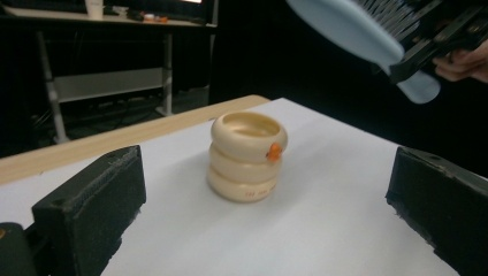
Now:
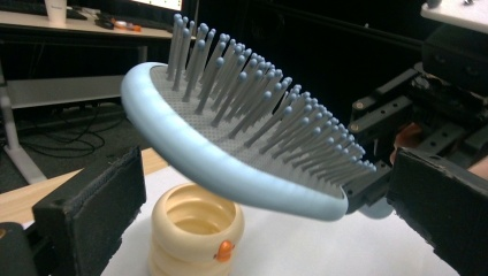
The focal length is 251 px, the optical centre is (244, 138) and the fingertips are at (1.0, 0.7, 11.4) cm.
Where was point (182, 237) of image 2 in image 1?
[239, 139]
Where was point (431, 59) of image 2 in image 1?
out of view
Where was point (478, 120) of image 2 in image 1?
out of view
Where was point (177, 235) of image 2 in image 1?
[235, 138]
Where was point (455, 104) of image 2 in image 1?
out of view
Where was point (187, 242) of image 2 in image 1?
[244, 142]
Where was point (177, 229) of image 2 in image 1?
[235, 134]
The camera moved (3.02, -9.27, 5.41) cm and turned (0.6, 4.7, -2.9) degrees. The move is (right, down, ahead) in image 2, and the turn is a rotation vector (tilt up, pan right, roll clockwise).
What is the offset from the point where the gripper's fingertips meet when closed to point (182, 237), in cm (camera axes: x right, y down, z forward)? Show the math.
Same point in image 1: (239, 139)
Lens distortion: small
Corrected for the turn = (239, 139) rotated by (-0.6, -4.7, 2.9) degrees = (218, 141)
Disparity in y = 141 − 237 = -96 px
Pixels from centre = 141 − 138 = 3 px
Depth = (focal length × move down − pixels from centre × move ahead) ÷ disparity = (251 × (-9.27) − 3 × 5.41) ÷ (-96) = (-2326.77 − 16.23) ÷ (-96) = -2343 ÷ (-96) = 24.4 cm
Right of the camera = (x − centre x) × depth ÷ focal length = (182 − 244) × 24.4 ÷ 251 = -6.0 cm
Down from the camera = (y − centre y) × depth ÷ focal length = (237 − 138) × 24.4 ÷ 251 = 9.6 cm
Offset = (right, down, depth) − fingertips = (-6.0, 9.6, 24.4) − (1.0, 0.7, 11.4) = (-7.0, 8.9, 13.0) cm
If I closed now, would that point be between the fingertips? no
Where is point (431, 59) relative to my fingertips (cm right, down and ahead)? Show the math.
Same point in image 1: out of view, so can't triangulate
Depth ≈ 15.8 cm
Right of the camera = (x − centre x) × depth ÷ focal length = (431 − 244) × 15.8 ÷ 251 = 11.8 cm
Down from the camera = (y − centre y) × depth ÷ focal length = (59 − 138) × 15.8 ÷ 251 = -5.0 cm
Offset = (right, down, depth) − fingertips = (11.8, -5.0, 15.8) − (1.0, 0.7, 11.4) = (10.8, -5.7, 4.4) cm
If I closed now, would that point be between the fingertips? no
